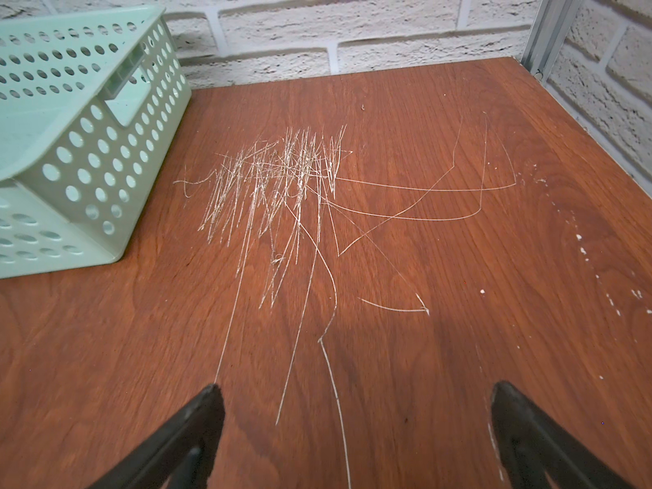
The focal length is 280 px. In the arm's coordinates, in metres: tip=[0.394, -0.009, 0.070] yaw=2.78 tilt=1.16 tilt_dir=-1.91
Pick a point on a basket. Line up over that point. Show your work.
Basket: pixel (98, 171)
Where the gripper would land: (372, 429)
Offset right in the picture ≈ -0.186 m
Offset up in the picture ≈ 0.136 m
Picture right, in the arm's axes = (cos(yaw), sin(yaw)) = (cos(2.78), sin(2.78)) = (-0.935, 0.354)
Picture up, in the arm's axes = (-sin(yaw), cos(yaw)) = (-0.354, -0.935)
Move = offset right · picture right + offset up · picture up = -0.186 · (-0.935, 0.354) + 0.136 · (-0.354, -0.935) = (0.126, -0.193) m
New position = tip + move = (0.394, -0.009) + (0.126, -0.193) = (0.520, -0.202) m
Distance to move = √(0.126² + (-0.193)²) = 0.230 m
Already lined up (within 0.02 m)? 0.230 ≥ 0.02, so no
